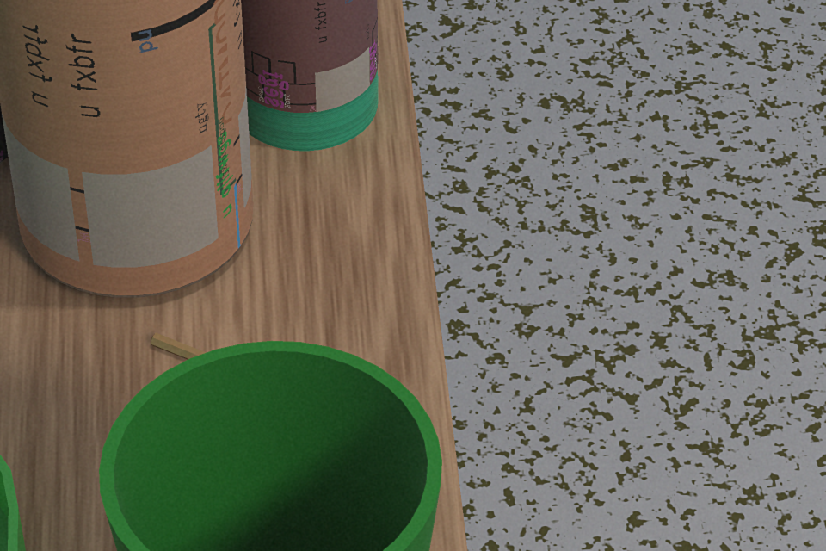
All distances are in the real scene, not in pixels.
From the point at (305,541) to the point at (49,223) it is 15 centimetres.
In this image, the depth of the point at (689,336) is roughly 188 centimetres.
Of the point at (571,292) and the point at (167,352), the camera is closer to the point at (167,352).
In the comparison between the point at (305,541) and the point at (83,238), the closer to the camera is the point at (305,541).
From the lens, the point at (49,223) is about 68 centimetres away.
The point at (254,3) lies at roughly 71 centimetres from the camera.
